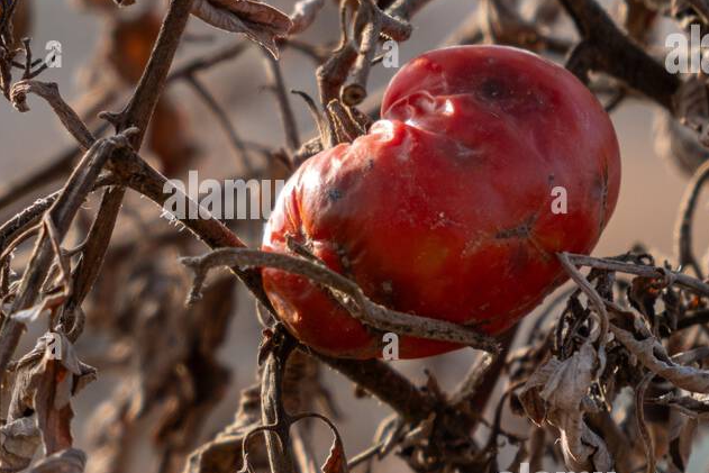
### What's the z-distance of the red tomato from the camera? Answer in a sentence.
Along the camera's viewing axis, the red tomato is 33.7 cm out.

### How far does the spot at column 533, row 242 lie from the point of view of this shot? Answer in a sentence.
The distance from the camera to the spot at column 533, row 242 is 33.9 cm.

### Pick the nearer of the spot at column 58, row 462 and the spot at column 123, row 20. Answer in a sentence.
Between the spot at column 58, row 462 and the spot at column 123, row 20, the one closer to the camera is the spot at column 58, row 462.

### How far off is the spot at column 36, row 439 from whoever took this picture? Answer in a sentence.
The camera is separated from the spot at column 36, row 439 by 32.9 cm.

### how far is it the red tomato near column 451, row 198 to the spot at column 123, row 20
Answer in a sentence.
The Euclidean distance from the red tomato near column 451, row 198 to the spot at column 123, row 20 measures 22.1 cm.

